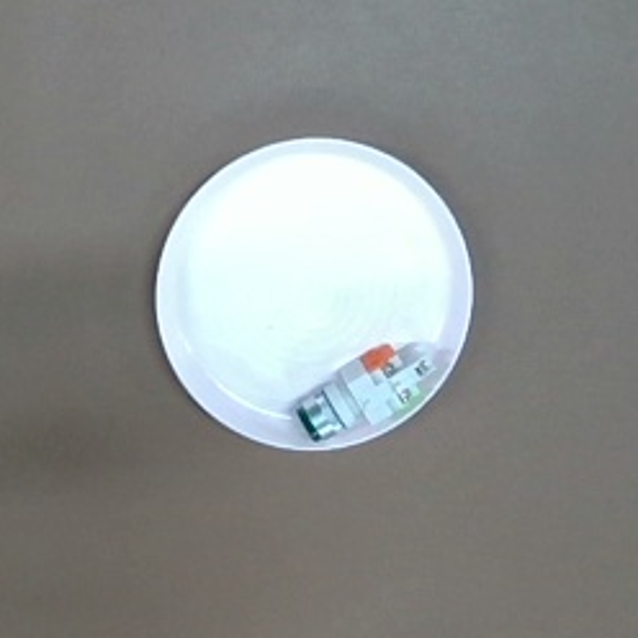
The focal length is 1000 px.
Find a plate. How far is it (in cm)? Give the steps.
Pixel: (317, 253)
Edge pixels: (155, 294), (472, 294)
Size in pixels = 472 - 155 = 317 px
Actual size: about 18.7 cm
Distance = focal length * actual size / size in pixels = 1000 * 18.7 / 317 = 59.0 cm
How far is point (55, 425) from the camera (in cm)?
61.9
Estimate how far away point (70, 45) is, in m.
0.574
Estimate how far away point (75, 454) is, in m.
0.623
